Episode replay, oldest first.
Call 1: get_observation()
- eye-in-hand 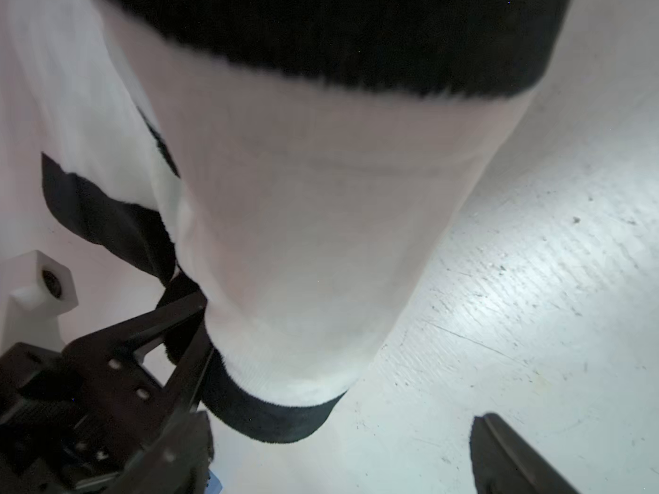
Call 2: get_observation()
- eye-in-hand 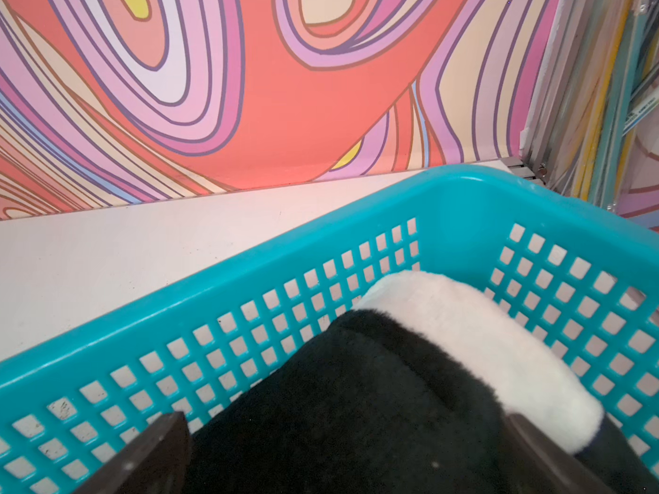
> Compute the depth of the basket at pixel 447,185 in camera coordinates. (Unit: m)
Maybe 0.176 m.
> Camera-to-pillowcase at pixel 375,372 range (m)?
Somewhere near 0.099 m.
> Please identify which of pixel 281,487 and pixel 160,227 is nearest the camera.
Pixel 281,487 is nearer the lens.
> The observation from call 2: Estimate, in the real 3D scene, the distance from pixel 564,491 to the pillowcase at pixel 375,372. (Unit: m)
They're about 0.052 m apart.
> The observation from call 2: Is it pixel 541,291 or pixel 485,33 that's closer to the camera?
Pixel 541,291, I think.
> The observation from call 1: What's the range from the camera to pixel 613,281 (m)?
About 0.122 m.
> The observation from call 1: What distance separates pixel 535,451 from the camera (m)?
0.068 m, roughly.
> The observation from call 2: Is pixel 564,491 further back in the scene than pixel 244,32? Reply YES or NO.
NO
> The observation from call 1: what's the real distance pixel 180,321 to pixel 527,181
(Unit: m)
Approximately 0.195 m.
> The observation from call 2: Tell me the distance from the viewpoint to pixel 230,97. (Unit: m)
Somewhere near 0.384 m.
